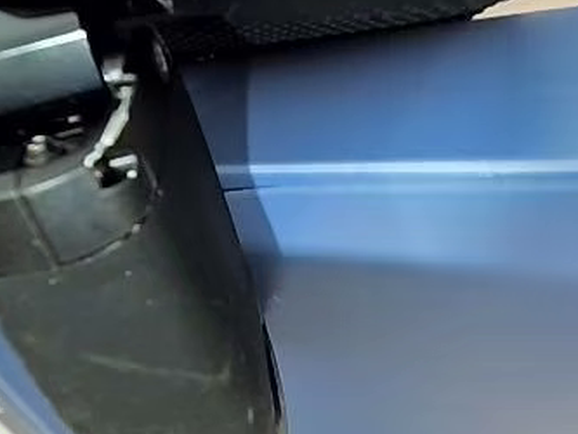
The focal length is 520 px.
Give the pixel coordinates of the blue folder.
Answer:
(483, 280)

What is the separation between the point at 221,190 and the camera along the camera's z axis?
0.236ft

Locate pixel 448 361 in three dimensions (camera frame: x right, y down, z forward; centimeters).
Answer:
(3.6, 3.2, 12.1)

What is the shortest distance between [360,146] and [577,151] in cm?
3.2

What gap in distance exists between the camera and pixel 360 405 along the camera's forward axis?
0.442 ft

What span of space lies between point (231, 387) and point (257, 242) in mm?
23

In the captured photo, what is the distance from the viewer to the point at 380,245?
3.47 inches

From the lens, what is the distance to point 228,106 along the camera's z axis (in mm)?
85

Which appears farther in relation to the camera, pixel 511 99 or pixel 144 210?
pixel 511 99

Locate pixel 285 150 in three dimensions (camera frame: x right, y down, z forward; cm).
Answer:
(-0.1, -1.0, 8.0)

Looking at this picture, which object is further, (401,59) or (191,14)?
(401,59)

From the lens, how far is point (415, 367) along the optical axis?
121 mm

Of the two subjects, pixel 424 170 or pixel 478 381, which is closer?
pixel 424 170

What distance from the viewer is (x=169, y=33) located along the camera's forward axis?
0.07 metres

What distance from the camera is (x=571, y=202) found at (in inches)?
3.25

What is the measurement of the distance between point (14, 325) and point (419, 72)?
72 mm

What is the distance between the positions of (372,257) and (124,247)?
4.7 centimetres

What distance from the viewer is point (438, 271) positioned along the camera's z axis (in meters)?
0.10
